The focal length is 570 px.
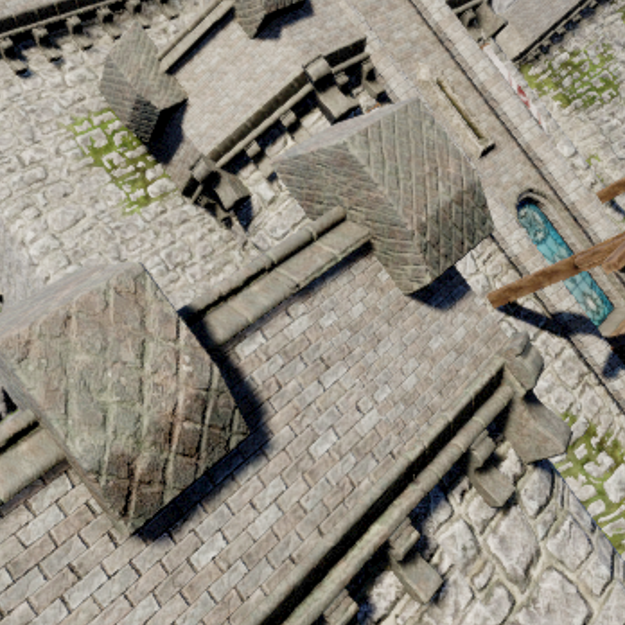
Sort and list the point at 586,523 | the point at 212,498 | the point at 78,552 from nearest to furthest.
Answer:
1. the point at 78,552
2. the point at 212,498
3. the point at 586,523

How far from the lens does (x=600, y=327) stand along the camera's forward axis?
51.8ft

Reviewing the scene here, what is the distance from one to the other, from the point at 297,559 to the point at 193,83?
1154 cm

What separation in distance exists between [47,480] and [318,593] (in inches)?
105

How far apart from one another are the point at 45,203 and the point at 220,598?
11199mm

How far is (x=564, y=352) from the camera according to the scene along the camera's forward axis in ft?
48.5

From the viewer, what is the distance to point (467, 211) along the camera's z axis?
6899 millimetres

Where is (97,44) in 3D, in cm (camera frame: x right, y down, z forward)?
(-589, -728, 1509)

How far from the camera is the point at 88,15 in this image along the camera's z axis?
592 inches

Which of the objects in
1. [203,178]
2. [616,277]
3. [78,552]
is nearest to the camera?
[78,552]

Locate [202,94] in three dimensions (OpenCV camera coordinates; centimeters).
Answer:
(-268, -511, 1341)

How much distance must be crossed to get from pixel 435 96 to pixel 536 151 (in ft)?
10.0

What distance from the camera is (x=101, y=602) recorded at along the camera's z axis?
4.25 m

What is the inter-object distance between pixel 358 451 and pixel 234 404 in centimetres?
156

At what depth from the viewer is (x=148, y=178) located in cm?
1456

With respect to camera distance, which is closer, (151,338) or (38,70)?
(151,338)

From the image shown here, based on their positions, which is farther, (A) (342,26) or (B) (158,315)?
(A) (342,26)

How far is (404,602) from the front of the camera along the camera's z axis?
6116mm

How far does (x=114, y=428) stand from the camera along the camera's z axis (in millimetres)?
4210

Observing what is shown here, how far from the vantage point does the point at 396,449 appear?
6.05m

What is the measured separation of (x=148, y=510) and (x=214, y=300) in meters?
2.11

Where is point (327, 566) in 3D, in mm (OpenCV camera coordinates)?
(106, 2375, 5369)
